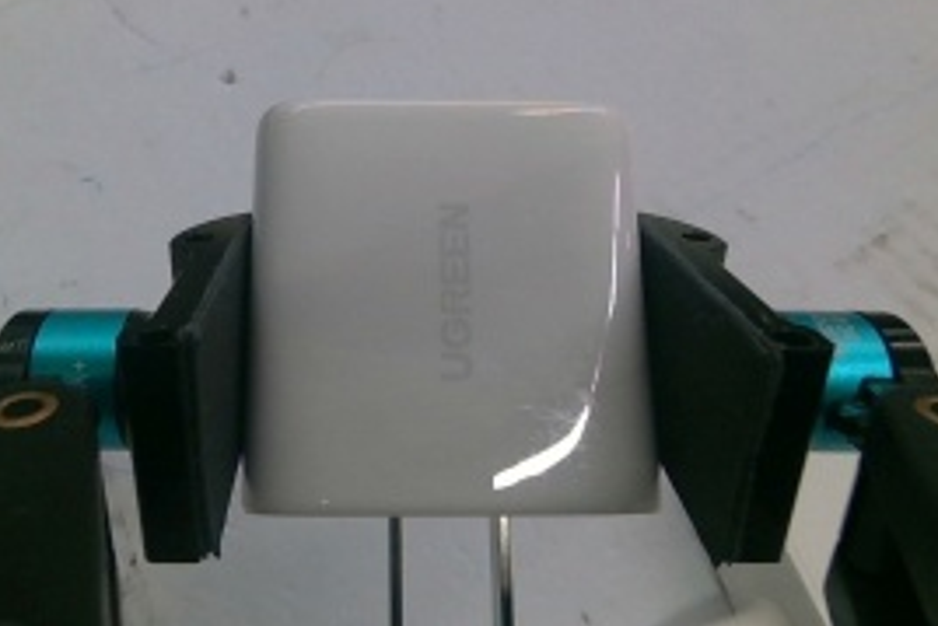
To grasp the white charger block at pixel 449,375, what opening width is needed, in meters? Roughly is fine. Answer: I'd say 0.05 meters.
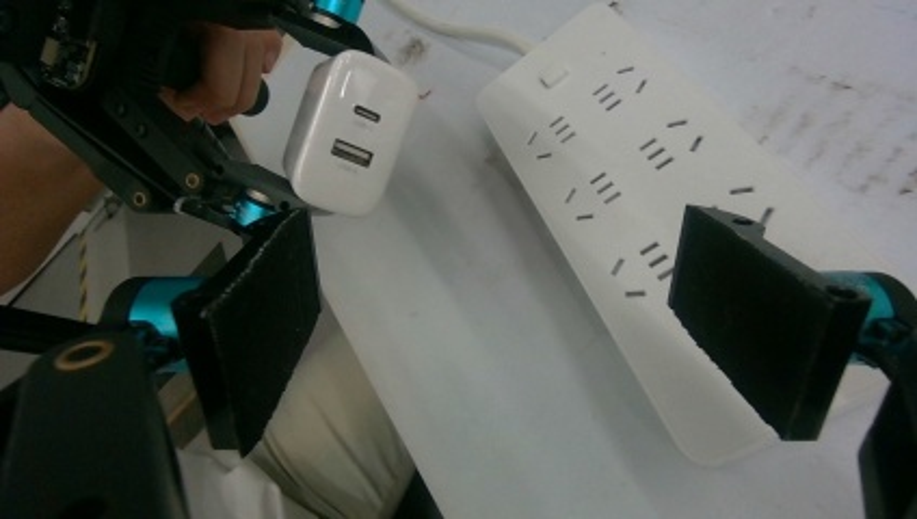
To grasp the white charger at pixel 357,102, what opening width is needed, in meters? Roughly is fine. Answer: I'd say 0.03 meters.
